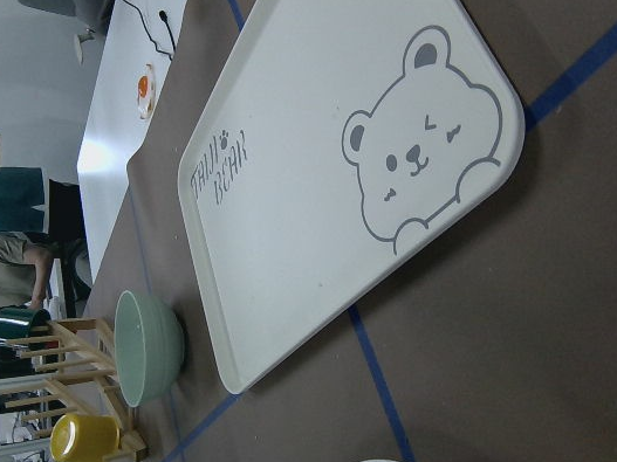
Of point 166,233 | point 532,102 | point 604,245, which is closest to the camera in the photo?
point 604,245

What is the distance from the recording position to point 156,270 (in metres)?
0.71

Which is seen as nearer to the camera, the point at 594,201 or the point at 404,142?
the point at 594,201

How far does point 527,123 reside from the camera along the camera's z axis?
252 millimetres

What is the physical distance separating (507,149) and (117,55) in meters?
1.22

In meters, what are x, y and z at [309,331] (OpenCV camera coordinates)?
(0.001, 0.072, 0.386)

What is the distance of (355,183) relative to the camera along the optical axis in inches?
14.00

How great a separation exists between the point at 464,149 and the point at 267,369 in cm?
24.6

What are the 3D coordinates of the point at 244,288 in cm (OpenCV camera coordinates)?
(-5.9, 5.3, 49.4)

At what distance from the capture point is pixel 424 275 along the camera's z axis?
0.31 meters

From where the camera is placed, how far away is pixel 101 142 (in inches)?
55.86

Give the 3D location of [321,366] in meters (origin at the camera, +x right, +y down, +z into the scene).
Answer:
(0.009, 0.099, 0.393)

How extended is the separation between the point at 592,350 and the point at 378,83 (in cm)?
19.5

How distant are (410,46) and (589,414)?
212 mm

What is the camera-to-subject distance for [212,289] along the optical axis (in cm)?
54.7

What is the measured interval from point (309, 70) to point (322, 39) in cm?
2.5

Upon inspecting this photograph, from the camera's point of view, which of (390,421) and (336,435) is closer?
(390,421)

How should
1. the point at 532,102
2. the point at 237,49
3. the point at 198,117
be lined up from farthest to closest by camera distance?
1. the point at 198,117
2. the point at 237,49
3. the point at 532,102

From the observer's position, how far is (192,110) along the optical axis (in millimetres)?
599

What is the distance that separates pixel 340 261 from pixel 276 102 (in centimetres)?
15.2

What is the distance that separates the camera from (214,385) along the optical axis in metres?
0.56

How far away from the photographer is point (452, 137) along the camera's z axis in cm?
28.7

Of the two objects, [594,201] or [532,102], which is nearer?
[594,201]
